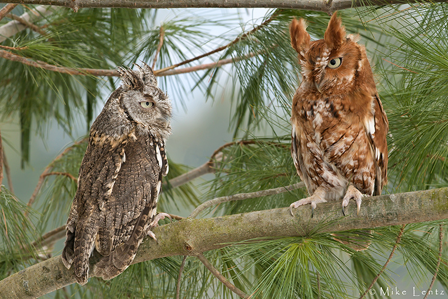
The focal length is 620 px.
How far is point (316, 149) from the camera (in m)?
0.58
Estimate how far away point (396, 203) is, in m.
0.47
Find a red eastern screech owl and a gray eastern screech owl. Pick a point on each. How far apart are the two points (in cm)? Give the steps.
Red eastern screech owl: at (336, 119), depth: about 56.6 cm
Gray eastern screech owl: at (119, 178), depth: about 57.1 cm
Gap in the image plane: about 20.7 cm
Depth gap = 57.1 - 56.6 = 0.5 cm
Distance = sqrt(gap in the image plane^2 + depth gap^2) = sqrt(20.7^2 + 0.5^2) = 20.7 cm
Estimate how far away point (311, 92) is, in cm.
57.6
